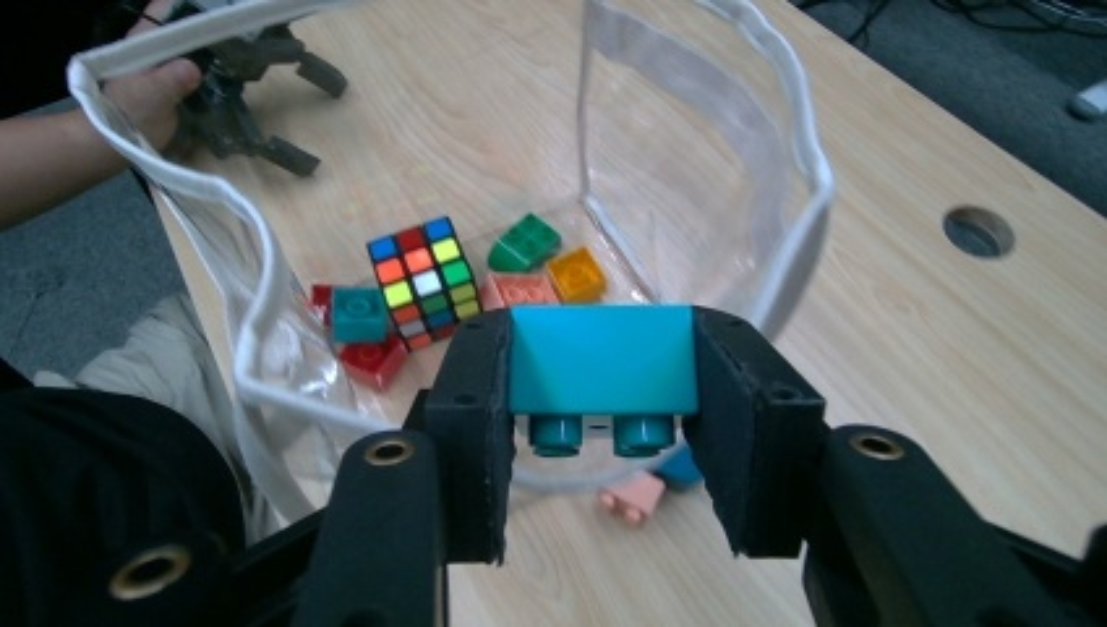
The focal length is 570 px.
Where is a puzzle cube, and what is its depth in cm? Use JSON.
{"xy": [421, 265], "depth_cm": 35.0}
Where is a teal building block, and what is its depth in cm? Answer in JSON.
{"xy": [528, 244], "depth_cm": 39.8}
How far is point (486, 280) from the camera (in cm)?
37.1
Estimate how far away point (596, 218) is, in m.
0.43
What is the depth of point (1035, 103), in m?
1.38
